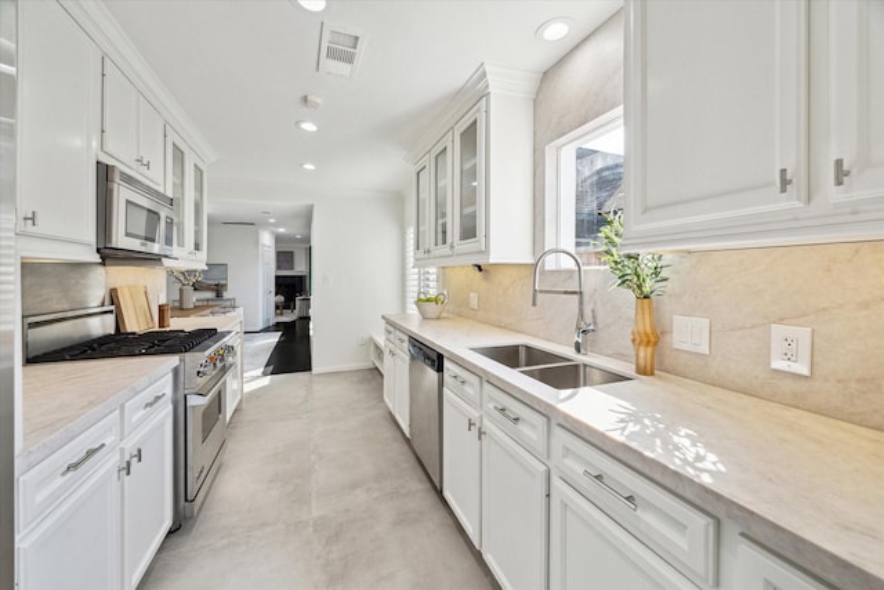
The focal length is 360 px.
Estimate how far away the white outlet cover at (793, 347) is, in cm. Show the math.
Endpoints: (791, 325), (791, 373)
True size ≈ 13.8 cm
Size in pixels = 373 − 325 = 48 px
Distance from the camera = focal length × true size / size in pixels = 360 × 13.8 / 48 = 103.5 cm
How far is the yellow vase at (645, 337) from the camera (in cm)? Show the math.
Endpoints: (645, 297), (645, 376)
True size ≈ 30.3 cm
Size in pixels = 376 − 297 = 79 px
Distance from the camera = focal length × true size / size in pixels = 360 × 30.3 / 79 = 138.1 cm
